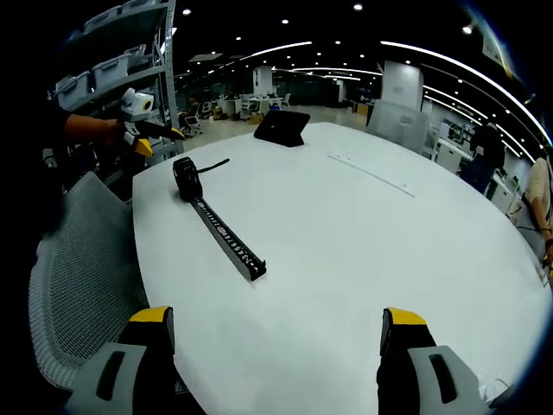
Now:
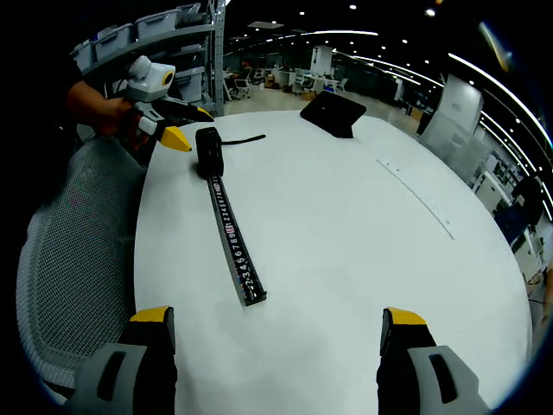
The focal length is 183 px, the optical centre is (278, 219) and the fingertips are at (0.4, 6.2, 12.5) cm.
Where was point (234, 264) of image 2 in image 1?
[234, 255]
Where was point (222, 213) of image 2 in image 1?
[211, 220]
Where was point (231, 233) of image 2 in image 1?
[223, 233]
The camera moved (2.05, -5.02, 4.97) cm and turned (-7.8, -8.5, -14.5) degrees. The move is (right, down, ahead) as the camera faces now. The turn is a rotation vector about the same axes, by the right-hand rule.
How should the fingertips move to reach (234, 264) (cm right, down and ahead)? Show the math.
In image 1: (234, 255)
Lens distortion: small
Without the rotation = (234, 255) rotated by (7.8, 8.5, 14.5) degrees = (258, 221)
Shift in y = 221 - 264 = -43 px
Pixels from centre = 221 - 219 = 2 px
Depth = (focal length * move down - pixels from centre * move ahead) / shift = (183 * (-5.02) - 2 * 4.97) / (-43) = (-918.66 - 9.94) / (-43) = -928.6 / (-43) = 21.6 cm
Right of the camera ~ -5.3 cm
Down from the camera ~ 5.5 cm
Offset = (right, down, depth) - fingertips = (-5.3, 5.5, 21.6) - (0.4, 6.2, 12.5) = (-5.7, -0.7, 9.1) cm
Between the fingers? no
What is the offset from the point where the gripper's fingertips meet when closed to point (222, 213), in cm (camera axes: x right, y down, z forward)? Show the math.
In image 1: (211, 220)
Lens distortion: small
Without the rotation = (211, 220) rotated by (7.8, 8.5, 14.5) degrees = (244, 183)
Shift in y = 183 - 213 = -30 px
Pixels from centre = 183 - 219 = -36 px
Depth = (focal length * move down - pixels from centre * move ahead) / shift = (183 * (-5.02) - (-36) * 4.97) / (-30) = (-918.66 - (-178.92)) / (-30) = -739.74 / (-30) = 24.7 cm
Right of the camera = (x - centre x) * depth / focal length = (222 - 278) * 24.7 / 183 = -7.6 cm
Down from the camera = (y - centre y) * depth / focal length = (213 - 219) * 24.7 / 183 = -0.8 cm
Offset = (right, down, depth) - fingertips = (-7.6, -0.8, 24.7) - (0.4, 6.2, 12.5) = (-8.0, -7.0, 12.2) cm
Between the fingers? no
